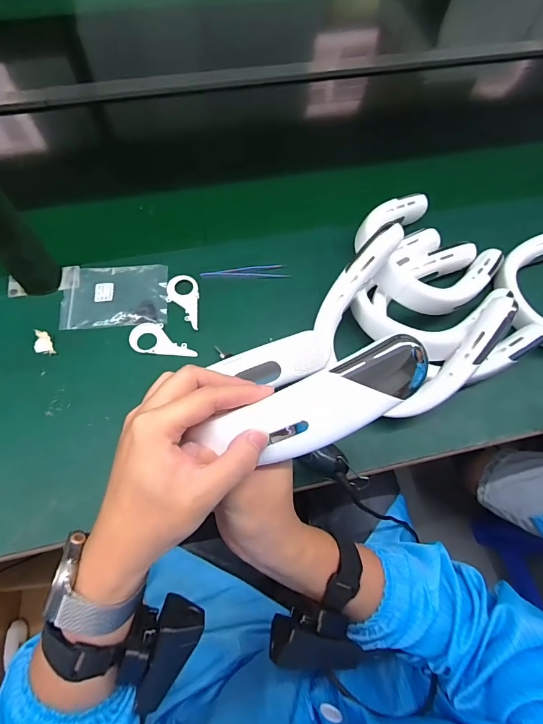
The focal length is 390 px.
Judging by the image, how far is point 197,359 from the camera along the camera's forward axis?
1.784 feet

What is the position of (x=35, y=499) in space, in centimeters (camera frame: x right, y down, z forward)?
(-28.4, 16.6, 47.4)

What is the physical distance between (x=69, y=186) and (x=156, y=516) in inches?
66.76

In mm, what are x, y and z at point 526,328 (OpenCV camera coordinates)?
(347, -45, 535)

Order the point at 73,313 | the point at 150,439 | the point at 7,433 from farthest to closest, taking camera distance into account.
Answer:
1. the point at 73,313
2. the point at 7,433
3. the point at 150,439

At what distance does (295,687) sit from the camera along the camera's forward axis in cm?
35.6

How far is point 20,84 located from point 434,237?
132.7 centimetres

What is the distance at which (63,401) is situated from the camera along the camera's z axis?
50.8 cm

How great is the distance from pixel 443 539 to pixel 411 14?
232.5cm

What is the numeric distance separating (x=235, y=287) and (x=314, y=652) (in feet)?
1.492

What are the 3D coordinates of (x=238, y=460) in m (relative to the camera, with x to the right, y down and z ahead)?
(-0.021, 0.063, 0.250)

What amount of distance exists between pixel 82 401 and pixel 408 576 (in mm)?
423

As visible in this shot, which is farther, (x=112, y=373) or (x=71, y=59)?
(x=71, y=59)

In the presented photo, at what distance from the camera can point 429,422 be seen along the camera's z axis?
1.708ft

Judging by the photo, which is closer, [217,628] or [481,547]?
[217,628]

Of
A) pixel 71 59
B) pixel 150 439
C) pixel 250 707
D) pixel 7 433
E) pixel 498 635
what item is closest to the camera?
pixel 150 439

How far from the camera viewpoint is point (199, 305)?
1.894ft

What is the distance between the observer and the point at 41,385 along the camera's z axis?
519mm

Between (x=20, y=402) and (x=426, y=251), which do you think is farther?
(x=426, y=251)

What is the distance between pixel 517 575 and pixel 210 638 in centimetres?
102.9

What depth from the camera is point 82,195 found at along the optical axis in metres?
1.585

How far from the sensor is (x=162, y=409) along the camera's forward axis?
0.248m

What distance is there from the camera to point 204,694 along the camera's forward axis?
50.2 cm
